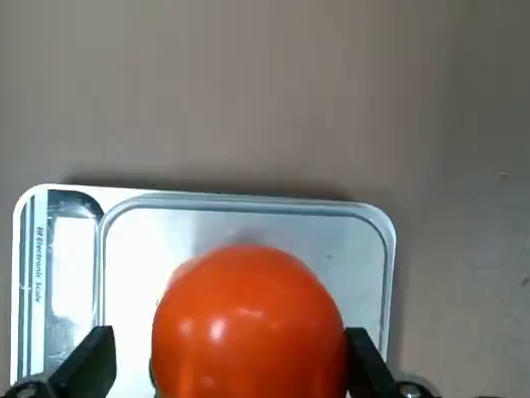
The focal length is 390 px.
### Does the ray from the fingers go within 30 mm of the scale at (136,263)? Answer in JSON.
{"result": false}

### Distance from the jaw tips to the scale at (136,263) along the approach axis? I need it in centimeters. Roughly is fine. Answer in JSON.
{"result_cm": 4}

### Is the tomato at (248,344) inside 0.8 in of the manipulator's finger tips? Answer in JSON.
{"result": false}

